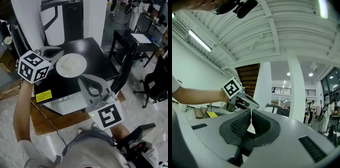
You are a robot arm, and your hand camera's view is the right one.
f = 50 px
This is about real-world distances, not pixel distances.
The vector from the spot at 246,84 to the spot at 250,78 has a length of 0.84 metres.
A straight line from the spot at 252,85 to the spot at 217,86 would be 3.99 metres long.
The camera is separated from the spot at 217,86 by 4.48 metres.
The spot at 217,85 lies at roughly 4.54 metres from the camera.
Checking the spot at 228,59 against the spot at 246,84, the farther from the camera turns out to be the spot at 246,84.
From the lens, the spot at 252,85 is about 4.28 metres away.
